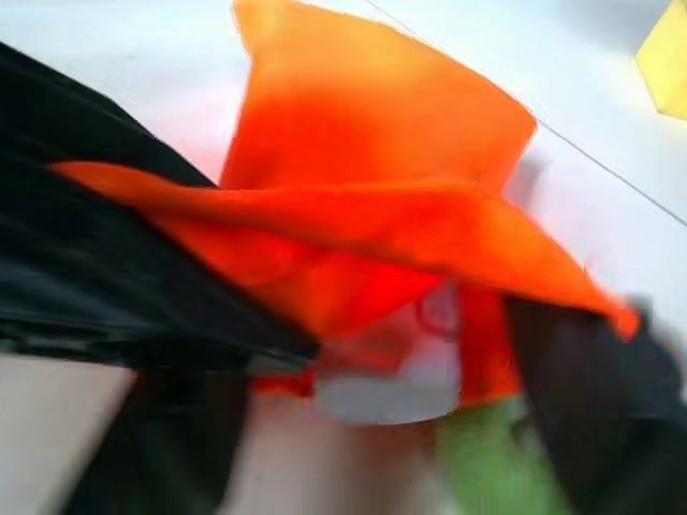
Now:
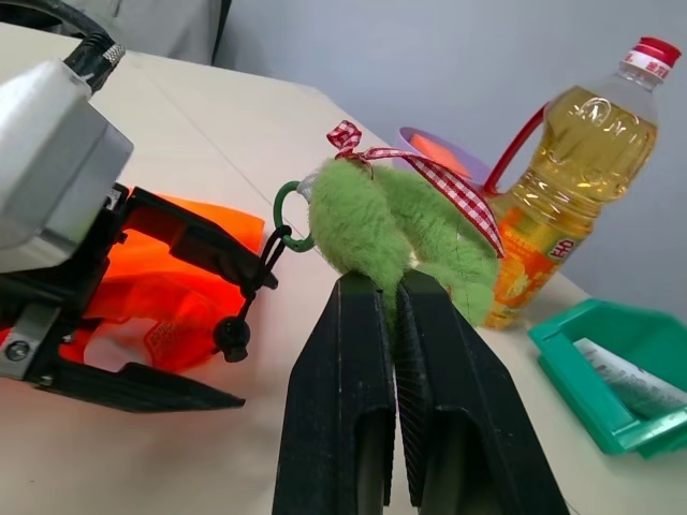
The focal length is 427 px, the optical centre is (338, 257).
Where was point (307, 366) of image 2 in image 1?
on the gripper
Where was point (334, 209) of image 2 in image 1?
moved
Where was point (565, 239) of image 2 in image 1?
out of view
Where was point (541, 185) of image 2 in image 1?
out of view
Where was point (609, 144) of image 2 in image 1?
out of view
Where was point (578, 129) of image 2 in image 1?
out of view
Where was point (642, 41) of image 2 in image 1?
out of view
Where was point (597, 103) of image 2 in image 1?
out of view
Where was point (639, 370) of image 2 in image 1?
out of view
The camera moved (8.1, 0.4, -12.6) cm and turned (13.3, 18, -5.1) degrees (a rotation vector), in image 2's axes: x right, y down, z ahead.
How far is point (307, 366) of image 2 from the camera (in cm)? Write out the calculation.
Match in image 1: it moves with the camera, so can't triangulate
Depth by eye ≈ 6.7 cm
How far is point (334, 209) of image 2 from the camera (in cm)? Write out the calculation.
Match in image 1: it moved, so can't triangulate
Depth by eye ≈ 9.8 cm
